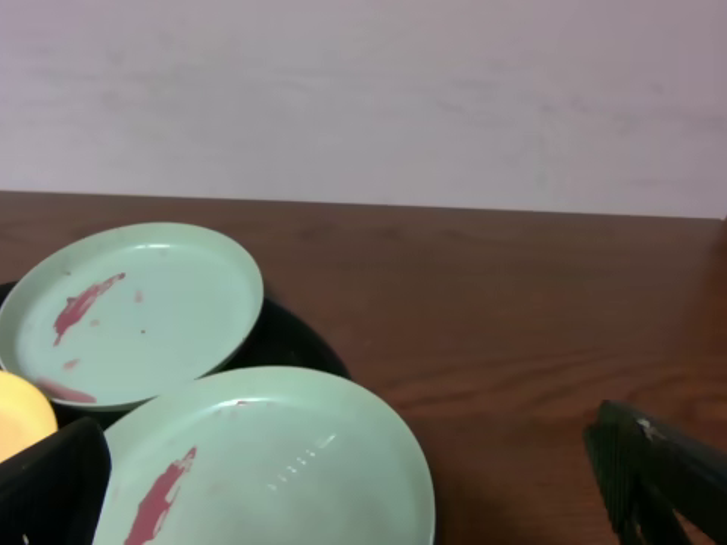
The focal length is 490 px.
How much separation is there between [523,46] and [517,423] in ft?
1.254

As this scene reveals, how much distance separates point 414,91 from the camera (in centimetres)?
52.1

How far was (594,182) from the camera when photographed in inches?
23.20

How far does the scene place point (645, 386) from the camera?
355 millimetres

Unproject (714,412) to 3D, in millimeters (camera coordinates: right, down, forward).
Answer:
(233, 93, 338)

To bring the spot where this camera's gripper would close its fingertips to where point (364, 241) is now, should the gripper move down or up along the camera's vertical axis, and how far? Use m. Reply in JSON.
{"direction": "up", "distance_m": 0.067}

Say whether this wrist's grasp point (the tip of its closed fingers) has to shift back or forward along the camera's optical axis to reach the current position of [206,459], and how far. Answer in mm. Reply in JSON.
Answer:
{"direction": "forward", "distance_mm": 165}

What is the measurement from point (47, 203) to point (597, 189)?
25.15 inches

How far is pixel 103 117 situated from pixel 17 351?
12.02 inches

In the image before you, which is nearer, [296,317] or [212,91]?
[296,317]

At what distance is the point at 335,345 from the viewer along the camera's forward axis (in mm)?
365

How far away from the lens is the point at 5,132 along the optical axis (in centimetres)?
51.3

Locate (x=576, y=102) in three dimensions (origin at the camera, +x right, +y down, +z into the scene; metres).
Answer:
(0.228, -0.183, 0.539)

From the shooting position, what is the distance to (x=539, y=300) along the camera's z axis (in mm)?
439

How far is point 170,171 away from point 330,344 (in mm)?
318

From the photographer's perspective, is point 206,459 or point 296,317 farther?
point 296,317

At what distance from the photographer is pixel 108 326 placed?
343 mm

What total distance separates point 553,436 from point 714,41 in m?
0.463

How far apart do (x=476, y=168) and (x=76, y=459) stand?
540mm

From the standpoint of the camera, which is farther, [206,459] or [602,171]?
[602,171]

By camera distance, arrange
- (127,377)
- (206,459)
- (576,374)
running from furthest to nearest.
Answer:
(576,374) > (127,377) > (206,459)

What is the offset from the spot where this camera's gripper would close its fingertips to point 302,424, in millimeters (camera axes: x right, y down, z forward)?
(-30, 53, 185)

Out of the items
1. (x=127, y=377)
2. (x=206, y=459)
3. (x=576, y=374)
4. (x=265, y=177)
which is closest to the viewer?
(x=206, y=459)

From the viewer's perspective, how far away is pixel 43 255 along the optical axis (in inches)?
17.50

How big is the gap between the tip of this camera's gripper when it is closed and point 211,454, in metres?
0.195

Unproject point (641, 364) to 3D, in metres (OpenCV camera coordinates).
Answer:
(0.206, 0.068, 0.376)

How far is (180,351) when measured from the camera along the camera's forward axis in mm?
330
